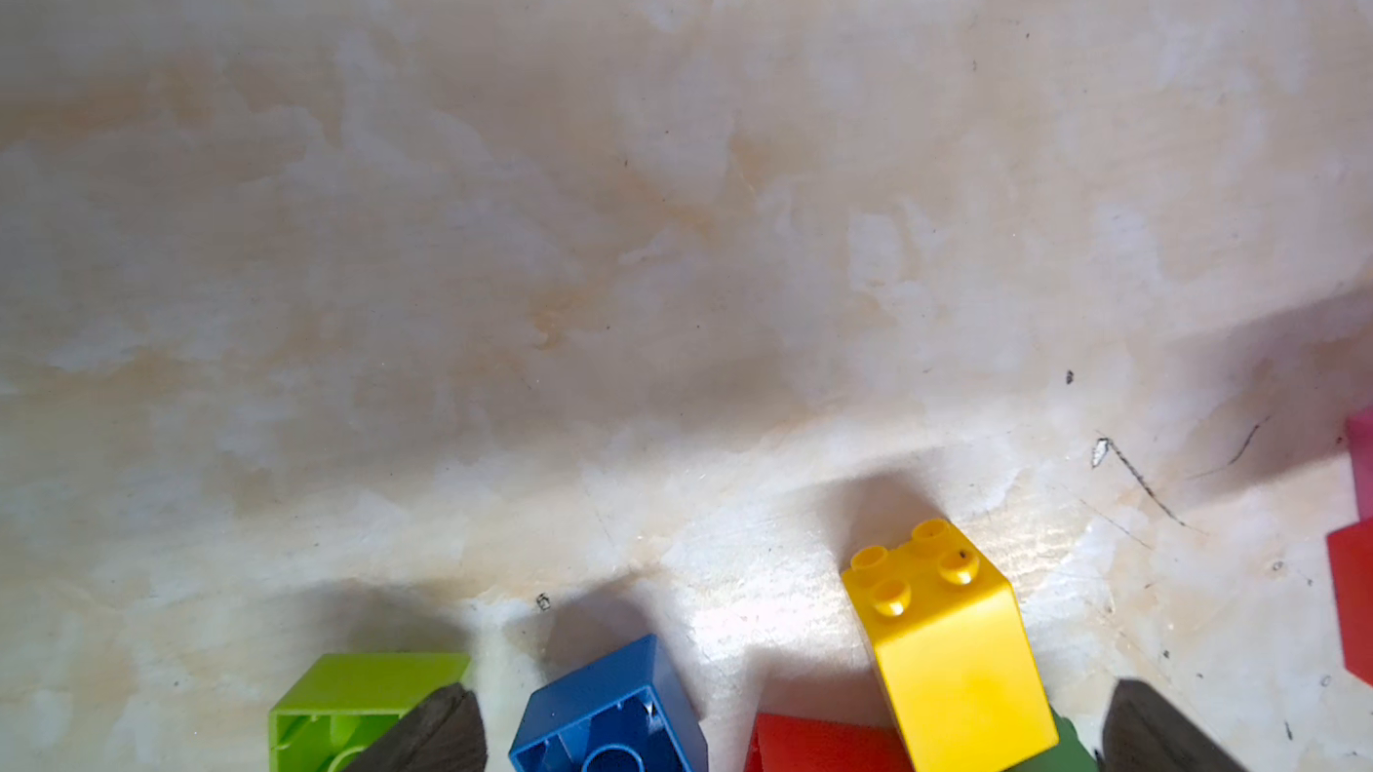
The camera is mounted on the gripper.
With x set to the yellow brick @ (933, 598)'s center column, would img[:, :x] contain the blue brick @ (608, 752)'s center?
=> Yes
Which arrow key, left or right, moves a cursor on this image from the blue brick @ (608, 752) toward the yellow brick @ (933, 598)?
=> Right
